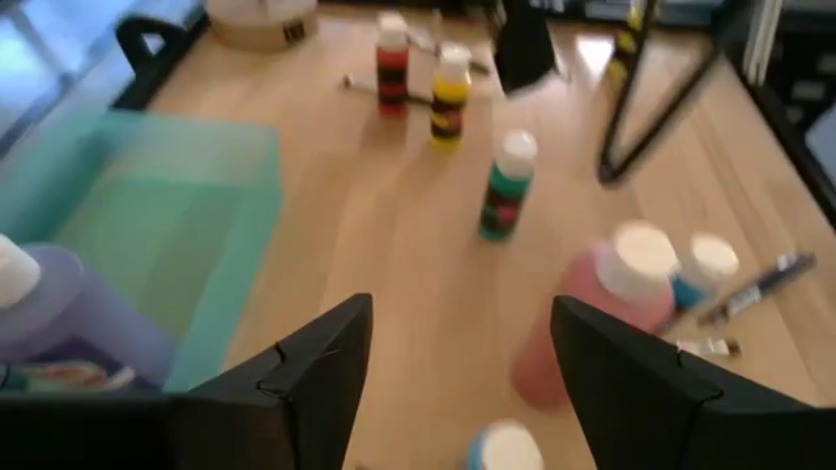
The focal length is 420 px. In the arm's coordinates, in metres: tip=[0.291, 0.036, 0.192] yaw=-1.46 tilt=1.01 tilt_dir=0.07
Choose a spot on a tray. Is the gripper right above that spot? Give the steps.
Tray: at (156, 235)
Going straight down, the gripper lands at: (423, 464)
Error right in the picture ≈ -0.230 m
Error up in the picture ≈ 0.175 m
Picture right, in the arm's axes = (cos(yaw), sin(yaw)) = (cos(-1.46), sin(-1.46)) = (0.111, -0.994)
Picture up, in the arm's axes = (-sin(yaw), cos(yaw)) = (0.994, 0.111)
Move = error right * picture right + error up * picture up = -0.230 * (0.111, -0.994) + 0.175 * (0.994, 0.111) = (0.148, 0.248) m
Target = tip + move = (0.291, 0.036) + (0.148, 0.248) = (0.439, 0.284) m
Length of the move = sqrt(0.148^2 + 0.248^2) = 0.289 m
Lined up (within 0.02 m)? 0.289 >= 0.02, so no
